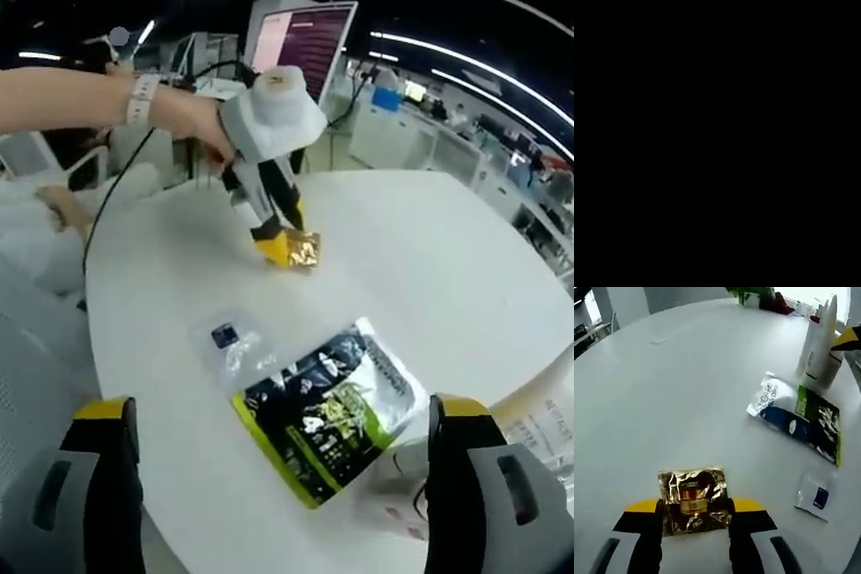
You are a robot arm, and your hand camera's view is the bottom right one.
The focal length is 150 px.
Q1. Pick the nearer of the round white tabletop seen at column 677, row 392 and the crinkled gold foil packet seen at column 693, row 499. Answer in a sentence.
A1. Between the round white tabletop seen at column 677, row 392 and the crinkled gold foil packet seen at column 693, row 499, the lens is nearest to the crinkled gold foil packet.

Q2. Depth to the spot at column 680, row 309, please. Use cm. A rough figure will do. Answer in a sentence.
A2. The spot at column 680, row 309 sits 67 cm from the camera.

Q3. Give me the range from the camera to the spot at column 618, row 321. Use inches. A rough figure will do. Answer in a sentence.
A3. Seen from the camera, the spot at column 618, row 321 lies at a depth of 58 in.

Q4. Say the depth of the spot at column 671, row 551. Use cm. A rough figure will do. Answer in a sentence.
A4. The spot at column 671, row 551 sits 10 cm from the camera.

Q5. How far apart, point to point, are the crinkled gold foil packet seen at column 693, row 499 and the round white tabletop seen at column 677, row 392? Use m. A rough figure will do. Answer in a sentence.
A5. Between the crinkled gold foil packet seen at column 693, row 499 and the round white tabletop seen at column 677, row 392, the distance is 0.16 m.

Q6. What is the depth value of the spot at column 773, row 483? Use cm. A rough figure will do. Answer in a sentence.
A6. The distance from the camera to the spot at column 773, row 483 is 14 cm.

